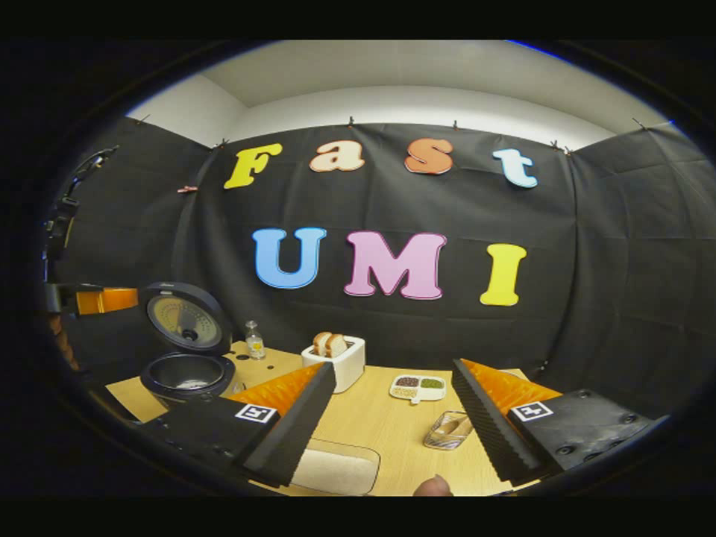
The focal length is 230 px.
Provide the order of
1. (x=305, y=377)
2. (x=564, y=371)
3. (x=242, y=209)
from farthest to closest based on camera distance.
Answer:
(x=242, y=209) → (x=564, y=371) → (x=305, y=377)

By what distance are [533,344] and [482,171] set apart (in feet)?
2.737

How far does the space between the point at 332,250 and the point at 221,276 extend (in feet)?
1.879

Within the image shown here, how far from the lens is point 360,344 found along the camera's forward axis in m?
0.676

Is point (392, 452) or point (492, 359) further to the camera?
point (492, 359)

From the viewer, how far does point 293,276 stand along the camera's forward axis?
0.883 metres

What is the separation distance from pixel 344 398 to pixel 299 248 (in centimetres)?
63.0

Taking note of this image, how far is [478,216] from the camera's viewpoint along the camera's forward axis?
70.5 centimetres

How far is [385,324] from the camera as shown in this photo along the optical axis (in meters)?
0.803

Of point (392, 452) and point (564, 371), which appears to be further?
point (564, 371)

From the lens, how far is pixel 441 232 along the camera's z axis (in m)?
0.741

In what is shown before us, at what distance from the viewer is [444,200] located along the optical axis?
0.731 metres

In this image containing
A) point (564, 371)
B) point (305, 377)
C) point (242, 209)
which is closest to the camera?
point (305, 377)

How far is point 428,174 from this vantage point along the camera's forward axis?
738 millimetres

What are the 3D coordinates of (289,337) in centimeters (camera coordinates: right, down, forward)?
(-30.7, 32.9, 90.7)

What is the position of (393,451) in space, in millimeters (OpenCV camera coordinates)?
(52, 435, 309)

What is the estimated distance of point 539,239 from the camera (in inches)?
25.43

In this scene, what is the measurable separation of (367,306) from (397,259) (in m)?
0.220

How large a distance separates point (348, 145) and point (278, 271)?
0.663 meters

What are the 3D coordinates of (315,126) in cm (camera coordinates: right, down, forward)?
(-24.7, -79.2, 85.2)

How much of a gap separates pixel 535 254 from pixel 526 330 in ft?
1.139

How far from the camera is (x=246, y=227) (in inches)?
36.43

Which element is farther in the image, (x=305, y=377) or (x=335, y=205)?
(x=335, y=205)
